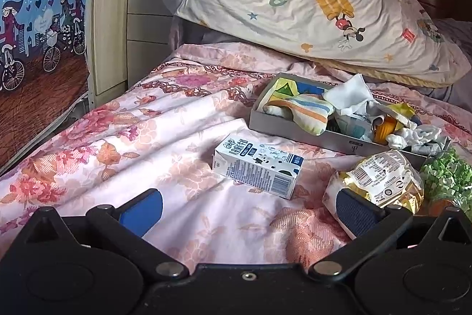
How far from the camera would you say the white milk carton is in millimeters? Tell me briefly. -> Roughly 338 mm from the viewpoint.
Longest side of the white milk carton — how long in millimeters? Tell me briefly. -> Best guess, 113 mm.
